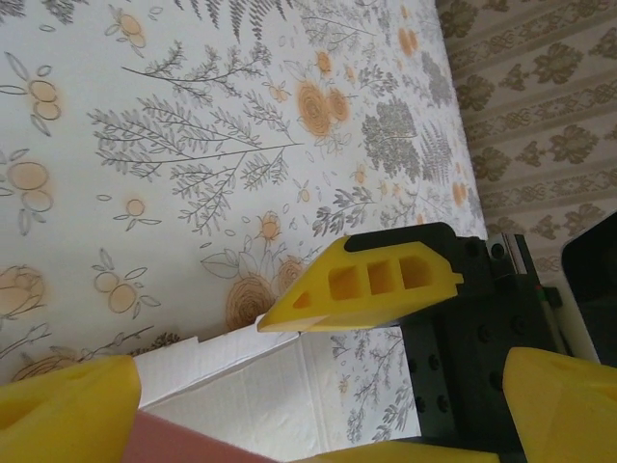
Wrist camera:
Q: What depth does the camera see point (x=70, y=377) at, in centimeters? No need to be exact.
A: approx. 8 cm
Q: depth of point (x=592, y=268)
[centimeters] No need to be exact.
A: approx. 10 cm
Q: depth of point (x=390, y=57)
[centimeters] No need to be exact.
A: approx. 46 cm
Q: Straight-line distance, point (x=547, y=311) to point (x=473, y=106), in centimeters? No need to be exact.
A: approx. 70 cm
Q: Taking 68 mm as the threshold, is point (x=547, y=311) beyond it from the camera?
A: yes
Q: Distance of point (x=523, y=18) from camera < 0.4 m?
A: no
